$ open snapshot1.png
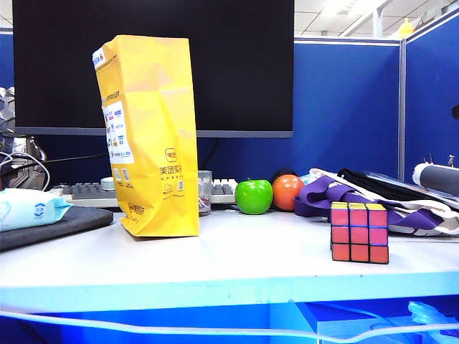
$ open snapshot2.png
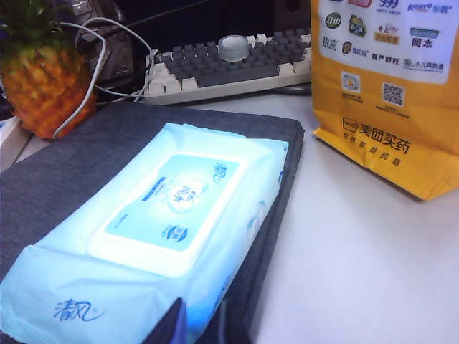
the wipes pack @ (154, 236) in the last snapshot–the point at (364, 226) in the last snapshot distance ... 175mm
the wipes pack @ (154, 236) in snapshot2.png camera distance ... 198mm
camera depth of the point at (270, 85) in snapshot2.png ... 482mm
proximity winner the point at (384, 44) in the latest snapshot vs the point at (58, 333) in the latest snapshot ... The point at (58, 333) in the latest snapshot
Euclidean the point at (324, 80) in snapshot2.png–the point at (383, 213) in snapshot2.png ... 140mm
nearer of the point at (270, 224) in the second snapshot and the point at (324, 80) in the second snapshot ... The point at (270, 224) in the second snapshot
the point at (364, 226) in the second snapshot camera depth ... 274mm
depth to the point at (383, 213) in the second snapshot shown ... 284mm
